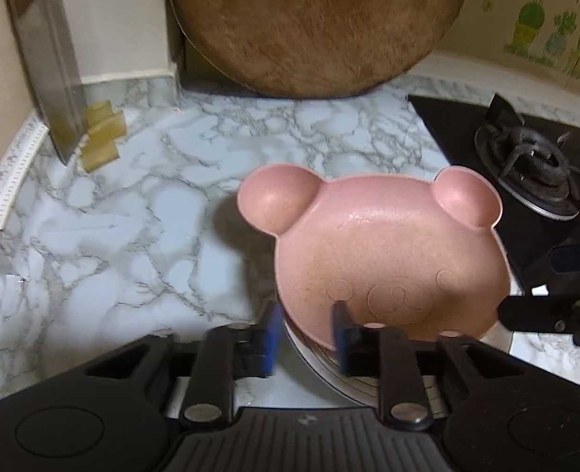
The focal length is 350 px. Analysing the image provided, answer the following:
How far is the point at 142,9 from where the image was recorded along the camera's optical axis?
315mm

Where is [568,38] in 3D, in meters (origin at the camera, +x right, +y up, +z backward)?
(0.620, 0.439, -0.510)

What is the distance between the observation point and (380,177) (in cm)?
29.0

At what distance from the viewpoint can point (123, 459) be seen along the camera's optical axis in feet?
0.15

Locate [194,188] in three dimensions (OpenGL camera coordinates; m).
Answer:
(-0.096, 0.047, -0.343)

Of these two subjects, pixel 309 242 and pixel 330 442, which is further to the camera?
pixel 309 242

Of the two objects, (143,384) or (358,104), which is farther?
(358,104)

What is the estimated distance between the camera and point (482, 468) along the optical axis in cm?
4.1

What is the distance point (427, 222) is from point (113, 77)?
15.64 inches

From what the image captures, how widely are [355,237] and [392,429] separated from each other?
23.8cm

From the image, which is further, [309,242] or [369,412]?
[309,242]

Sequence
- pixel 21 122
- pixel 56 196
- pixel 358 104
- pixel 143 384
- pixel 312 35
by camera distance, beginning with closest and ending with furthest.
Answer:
pixel 143 384, pixel 21 122, pixel 56 196, pixel 312 35, pixel 358 104

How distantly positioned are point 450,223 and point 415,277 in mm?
66

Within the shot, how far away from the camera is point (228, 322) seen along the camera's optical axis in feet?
0.86

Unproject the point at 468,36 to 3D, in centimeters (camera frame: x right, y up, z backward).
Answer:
(33.1, 37.3, -52.1)

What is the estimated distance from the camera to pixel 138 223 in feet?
1.01

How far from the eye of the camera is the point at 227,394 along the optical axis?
0.07 m

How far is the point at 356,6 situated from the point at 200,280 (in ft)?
1.17

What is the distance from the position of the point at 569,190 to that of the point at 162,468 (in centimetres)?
58.2

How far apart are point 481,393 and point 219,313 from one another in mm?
226

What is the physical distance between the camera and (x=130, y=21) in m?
0.32

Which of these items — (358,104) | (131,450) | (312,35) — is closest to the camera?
(131,450)

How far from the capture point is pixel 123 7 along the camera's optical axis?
1.006 feet
